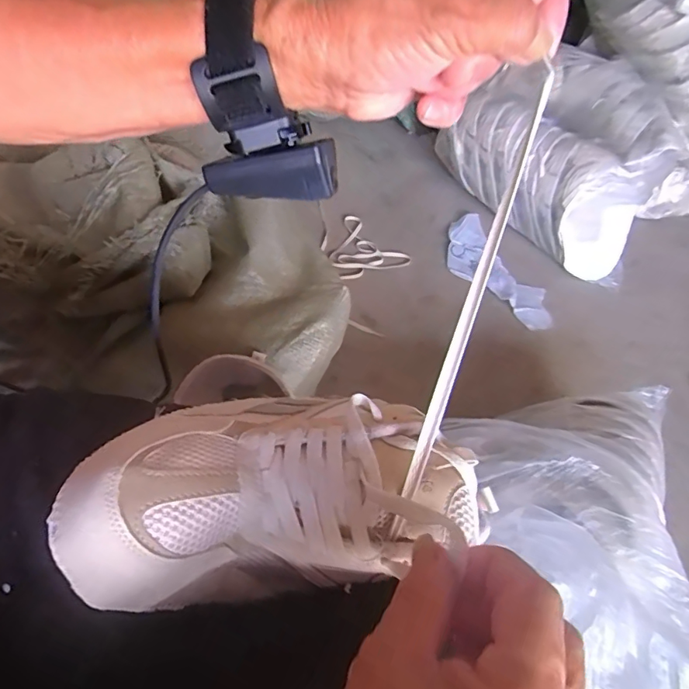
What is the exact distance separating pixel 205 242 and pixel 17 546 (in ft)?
1.45

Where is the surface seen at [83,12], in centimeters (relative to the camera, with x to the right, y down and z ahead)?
(-11.1, -14.1, 20.9)

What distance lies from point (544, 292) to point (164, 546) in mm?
871

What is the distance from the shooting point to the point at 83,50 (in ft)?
0.70

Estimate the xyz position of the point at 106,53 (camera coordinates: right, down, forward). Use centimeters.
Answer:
(-10.4, -12.7, 21.5)

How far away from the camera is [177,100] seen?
228 millimetres

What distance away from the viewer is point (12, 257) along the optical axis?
23.31 inches

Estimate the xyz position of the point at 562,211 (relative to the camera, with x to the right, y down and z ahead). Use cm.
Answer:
(39.3, -24.1, 88.6)

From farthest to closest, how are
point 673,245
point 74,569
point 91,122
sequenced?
point 673,245 → point 91,122 → point 74,569

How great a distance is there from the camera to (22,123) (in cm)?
22.7

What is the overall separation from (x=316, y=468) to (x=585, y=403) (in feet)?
1.68

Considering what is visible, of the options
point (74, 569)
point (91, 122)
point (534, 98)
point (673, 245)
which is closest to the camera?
point (74, 569)

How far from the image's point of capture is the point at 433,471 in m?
0.26

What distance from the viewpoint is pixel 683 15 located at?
749mm

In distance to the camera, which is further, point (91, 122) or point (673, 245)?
point (673, 245)

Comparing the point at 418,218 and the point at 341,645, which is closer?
the point at 341,645

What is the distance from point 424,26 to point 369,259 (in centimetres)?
75.7

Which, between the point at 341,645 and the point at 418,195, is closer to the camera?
the point at 341,645

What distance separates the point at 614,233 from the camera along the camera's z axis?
3.010 feet

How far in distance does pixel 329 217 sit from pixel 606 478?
28.16 inches

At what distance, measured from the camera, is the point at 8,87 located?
8.49 inches

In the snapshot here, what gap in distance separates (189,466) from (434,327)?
2.184ft

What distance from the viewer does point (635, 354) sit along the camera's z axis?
0.84 m
